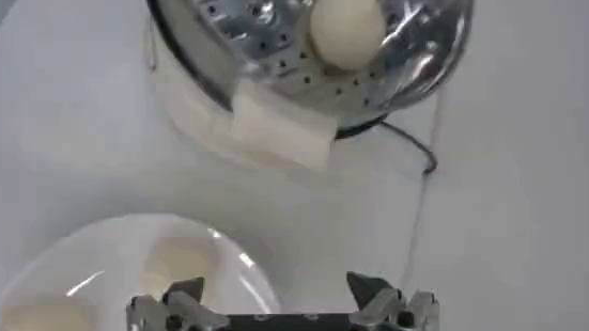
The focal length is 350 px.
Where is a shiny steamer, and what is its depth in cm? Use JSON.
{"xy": [312, 46], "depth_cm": 33.7}
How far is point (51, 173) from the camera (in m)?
0.38
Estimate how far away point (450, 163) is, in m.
0.57
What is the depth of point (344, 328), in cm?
12.7
